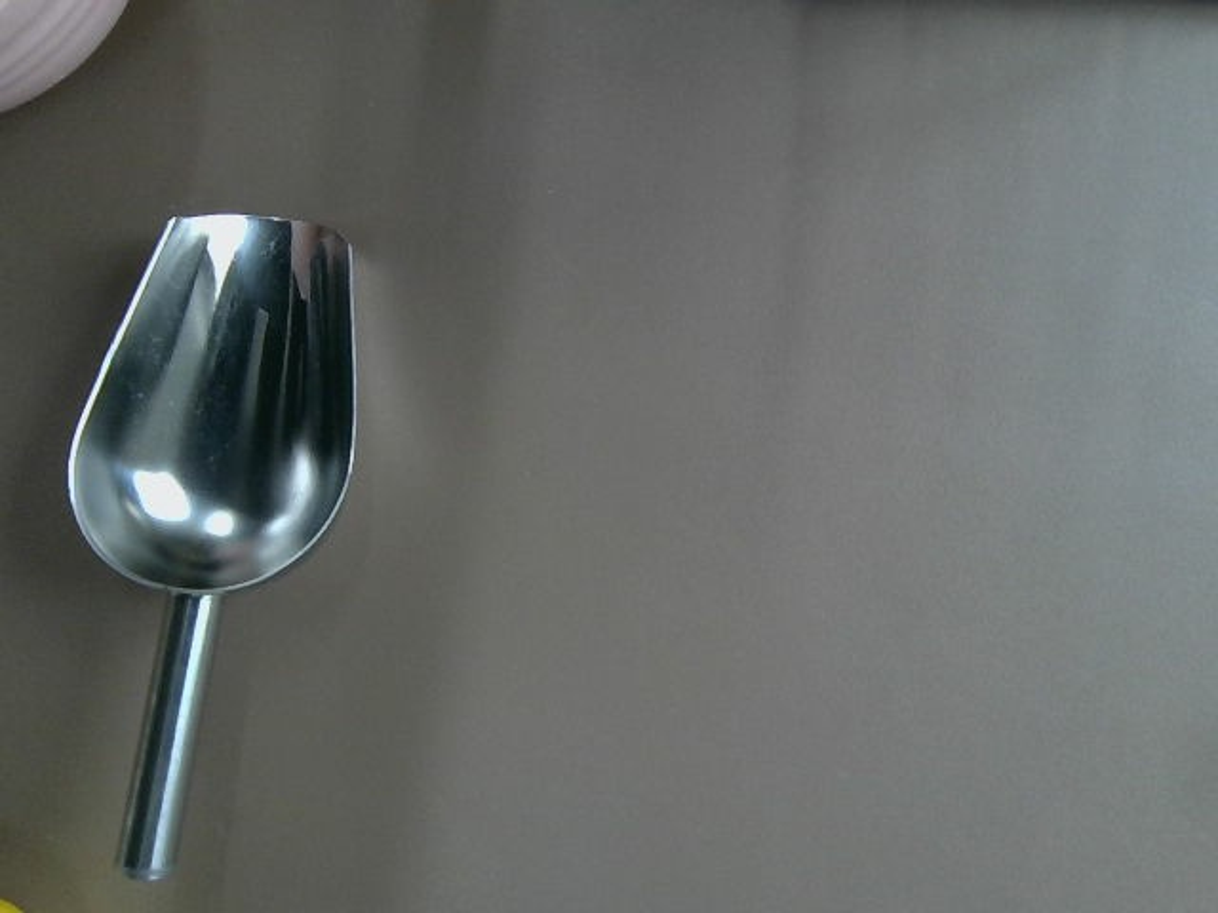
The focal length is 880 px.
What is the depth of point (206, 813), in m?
0.346
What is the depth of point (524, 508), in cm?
35.2
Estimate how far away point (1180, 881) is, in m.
0.356
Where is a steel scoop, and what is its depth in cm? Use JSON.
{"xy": [216, 400], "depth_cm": 32.9}
